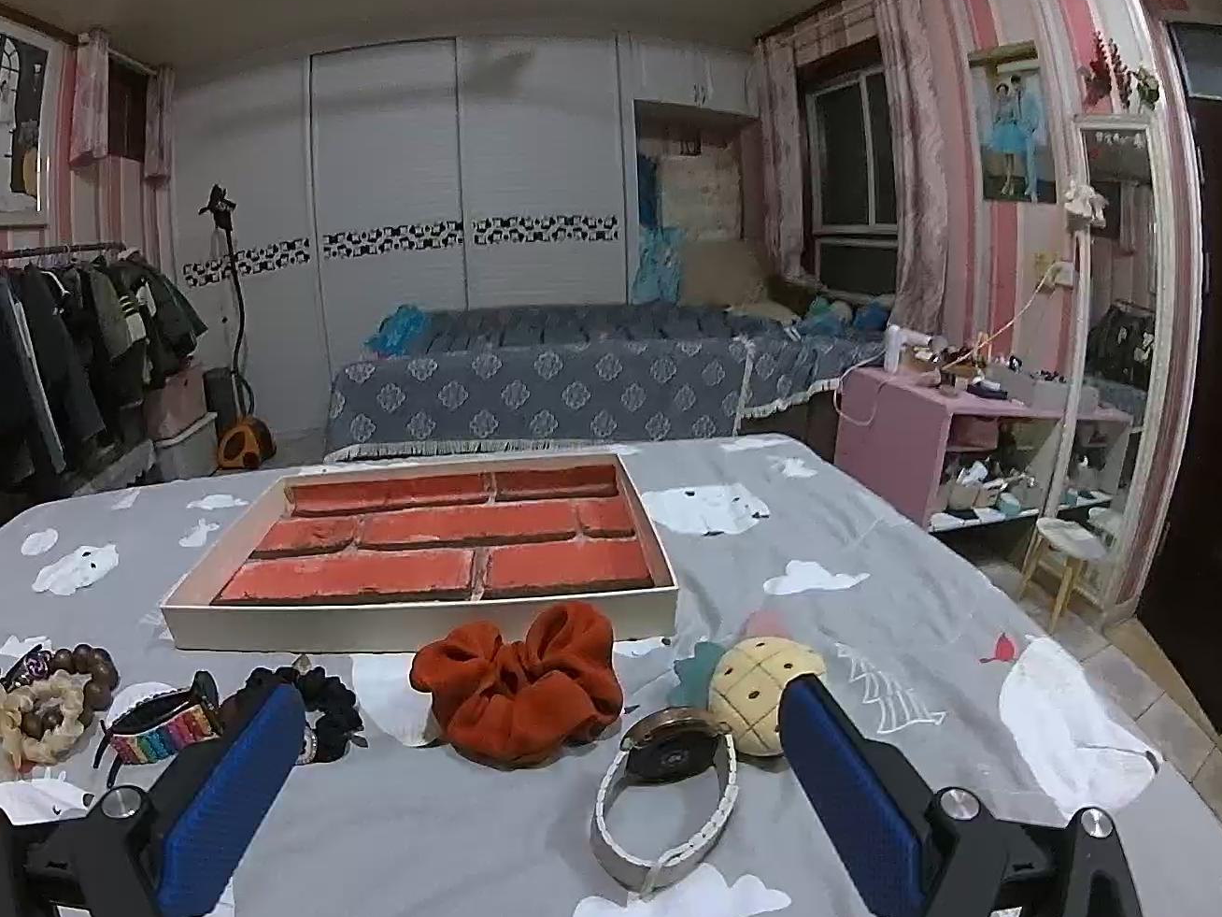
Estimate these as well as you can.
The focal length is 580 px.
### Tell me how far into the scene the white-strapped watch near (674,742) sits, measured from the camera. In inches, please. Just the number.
8.7

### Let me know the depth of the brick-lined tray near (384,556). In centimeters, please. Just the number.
44.0

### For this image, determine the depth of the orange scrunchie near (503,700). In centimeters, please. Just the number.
25.4

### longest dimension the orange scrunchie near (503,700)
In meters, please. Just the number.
0.085

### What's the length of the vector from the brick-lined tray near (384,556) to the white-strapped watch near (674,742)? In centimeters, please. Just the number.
28.8

